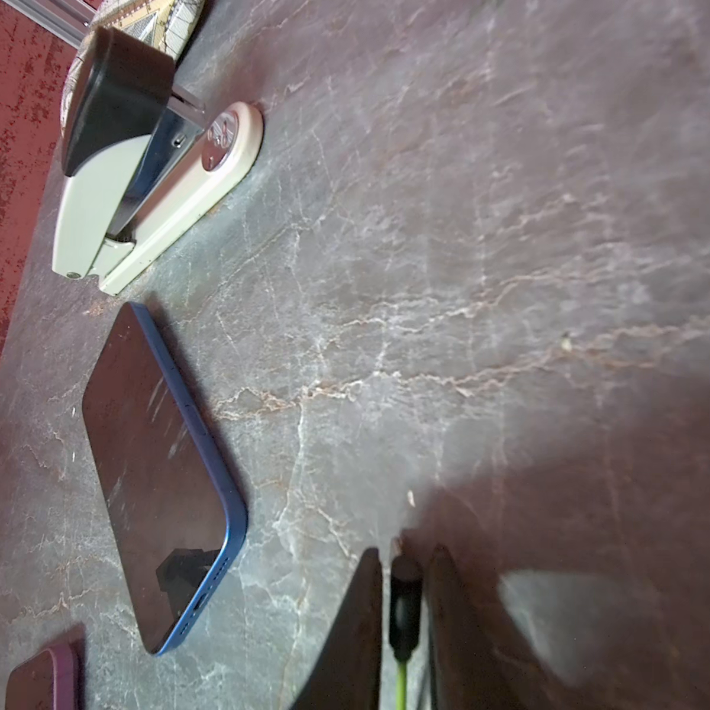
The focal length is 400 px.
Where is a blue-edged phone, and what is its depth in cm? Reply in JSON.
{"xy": [175, 504], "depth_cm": 15.7}
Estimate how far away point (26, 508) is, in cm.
28.1
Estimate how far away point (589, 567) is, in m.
0.082
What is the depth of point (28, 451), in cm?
30.1
